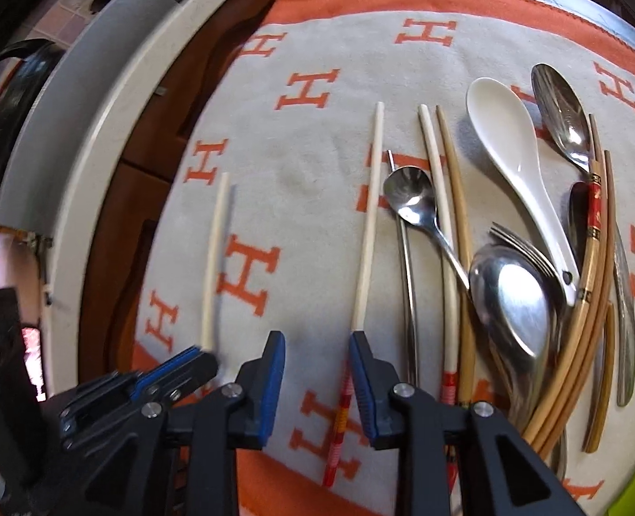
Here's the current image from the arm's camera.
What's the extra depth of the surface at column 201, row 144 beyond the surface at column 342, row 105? Approximately 59 mm.
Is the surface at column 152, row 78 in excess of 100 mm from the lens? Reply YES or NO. YES
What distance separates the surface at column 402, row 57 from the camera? That's 149 mm.
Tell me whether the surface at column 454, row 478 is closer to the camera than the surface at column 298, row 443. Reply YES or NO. YES
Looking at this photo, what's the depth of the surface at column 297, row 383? Close to 140 mm.
